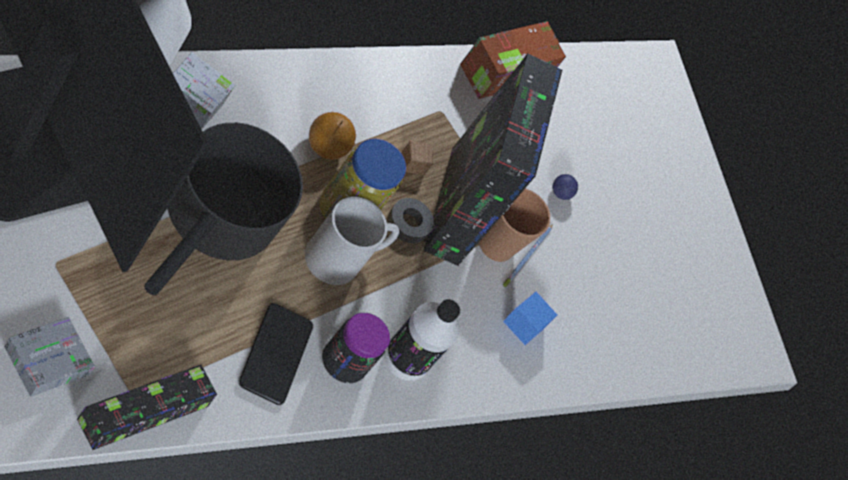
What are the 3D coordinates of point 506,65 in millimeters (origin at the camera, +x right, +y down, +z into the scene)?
(124, -262, 3568)

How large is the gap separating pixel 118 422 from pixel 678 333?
918 millimetres

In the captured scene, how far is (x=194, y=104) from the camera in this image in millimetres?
3345

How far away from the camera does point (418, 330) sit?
3.23m

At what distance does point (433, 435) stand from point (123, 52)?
1.66m

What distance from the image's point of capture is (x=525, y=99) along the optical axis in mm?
3293

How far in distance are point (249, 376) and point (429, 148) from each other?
0.49 metres

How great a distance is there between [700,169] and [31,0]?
1149 millimetres

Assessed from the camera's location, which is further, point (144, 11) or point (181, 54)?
point (181, 54)

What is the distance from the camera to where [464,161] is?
134.91 inches

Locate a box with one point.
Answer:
[202,87]

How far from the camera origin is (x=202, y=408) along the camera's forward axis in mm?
3167

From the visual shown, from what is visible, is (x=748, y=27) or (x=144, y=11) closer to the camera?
(x=144, y=11)

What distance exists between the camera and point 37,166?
323.9cm

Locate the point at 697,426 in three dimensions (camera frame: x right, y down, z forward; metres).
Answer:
(0.538, 0.367, 4.678)

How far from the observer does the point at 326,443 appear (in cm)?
432.8

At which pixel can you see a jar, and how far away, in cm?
(356, 347), 320.1 cm

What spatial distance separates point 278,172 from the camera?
3.34 metres

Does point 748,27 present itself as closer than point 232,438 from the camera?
No
